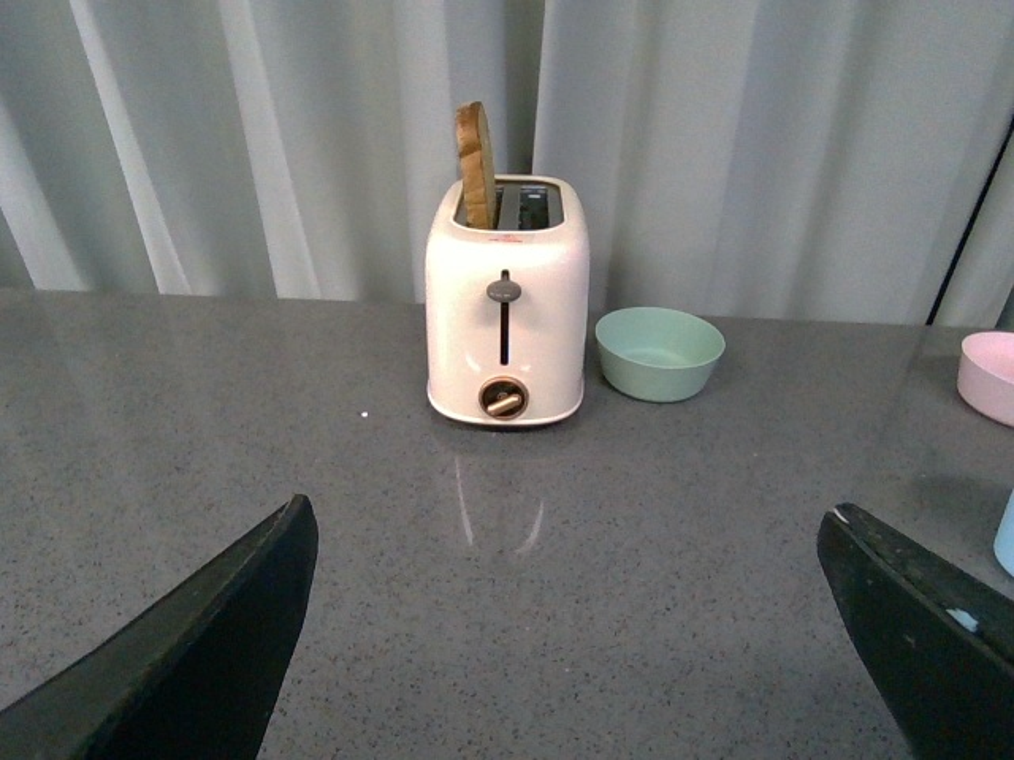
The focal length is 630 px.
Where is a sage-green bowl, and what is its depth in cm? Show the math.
Location: (663, 352)
Edges: (601, 354), (720, 354)
Span in pixels = 720 - 601 = 119 px
True span ~ 11.5 cm
Distance = focal length * true span / span in pixels = 630 * 11.5 / 119 = 60.9 cm
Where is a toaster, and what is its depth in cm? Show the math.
Location: (504, 285)
Edges: (425, 300), (587, 300)
Span in pixels = 587 - 425 = 162 px
True span ~ 12.3 cm
Distance = focal length * true span / span in pixels = 630 * 12.3 / 162 = 47.8 cm
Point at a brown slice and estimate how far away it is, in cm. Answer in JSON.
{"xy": [469, 117], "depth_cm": 48.5}
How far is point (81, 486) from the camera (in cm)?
47.1
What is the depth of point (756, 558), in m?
0.417
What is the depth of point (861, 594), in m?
0.089
